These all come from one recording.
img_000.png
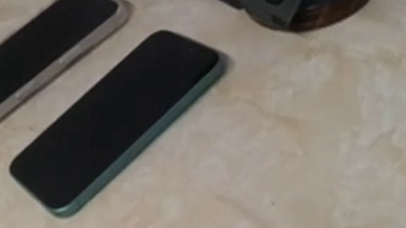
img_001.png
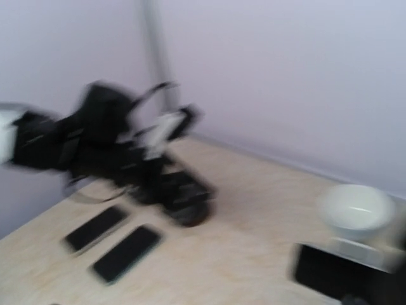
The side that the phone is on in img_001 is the left.
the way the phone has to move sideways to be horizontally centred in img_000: right.
